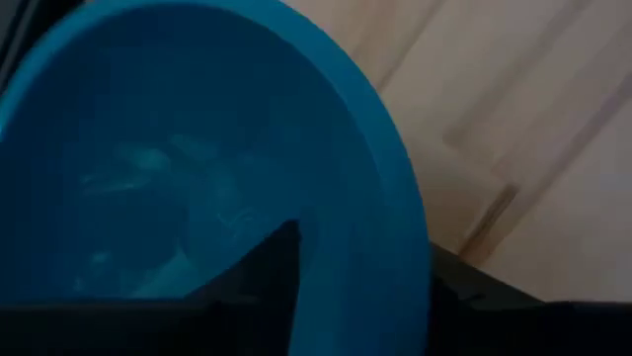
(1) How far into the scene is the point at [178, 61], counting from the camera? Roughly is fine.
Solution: 11 centimeters
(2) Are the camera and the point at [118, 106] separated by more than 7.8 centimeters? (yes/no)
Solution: Yes
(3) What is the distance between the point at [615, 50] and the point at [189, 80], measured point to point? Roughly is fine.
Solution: 15 centimeters
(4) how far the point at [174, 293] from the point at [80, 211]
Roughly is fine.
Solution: 5 centimeters
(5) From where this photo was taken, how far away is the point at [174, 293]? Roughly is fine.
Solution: 13 centimeters
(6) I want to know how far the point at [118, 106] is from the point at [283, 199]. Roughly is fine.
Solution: 7 centimeters
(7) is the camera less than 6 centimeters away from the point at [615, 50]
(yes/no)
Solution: No
